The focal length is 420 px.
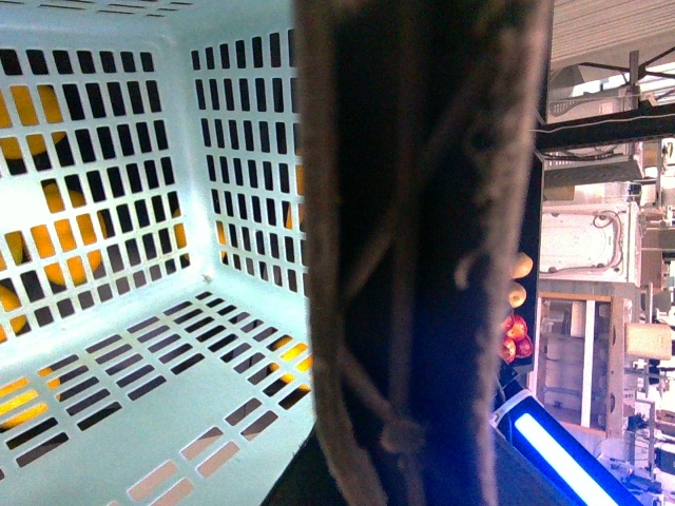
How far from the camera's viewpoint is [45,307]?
0.932ft

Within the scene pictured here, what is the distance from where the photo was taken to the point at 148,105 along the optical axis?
0.980 feet

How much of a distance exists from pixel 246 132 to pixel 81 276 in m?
0.156

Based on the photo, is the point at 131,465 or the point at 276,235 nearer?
the point at 131,465

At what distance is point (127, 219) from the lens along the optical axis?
1.030 feet

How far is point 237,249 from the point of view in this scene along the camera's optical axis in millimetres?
344

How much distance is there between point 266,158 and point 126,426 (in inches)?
7.49

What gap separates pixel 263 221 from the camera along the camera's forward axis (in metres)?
0.312

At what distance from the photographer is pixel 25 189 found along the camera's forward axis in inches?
9.98

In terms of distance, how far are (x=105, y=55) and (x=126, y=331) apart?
0.193m

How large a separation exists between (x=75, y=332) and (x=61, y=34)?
0.194 m

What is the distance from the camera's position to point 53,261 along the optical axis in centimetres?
27.3

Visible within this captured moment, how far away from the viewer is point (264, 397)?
268 mm

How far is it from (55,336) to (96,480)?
11.5 cm

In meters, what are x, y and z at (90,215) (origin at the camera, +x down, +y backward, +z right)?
(-0.030, -0.285, -0.168)

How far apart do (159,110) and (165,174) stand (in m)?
0.048

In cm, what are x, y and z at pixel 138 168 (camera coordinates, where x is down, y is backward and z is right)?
(-6.6, -30.2, -14.3)

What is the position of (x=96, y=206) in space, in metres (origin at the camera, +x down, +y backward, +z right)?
(-0.036, -0.287, -0.165)

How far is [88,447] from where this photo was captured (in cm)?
23.9
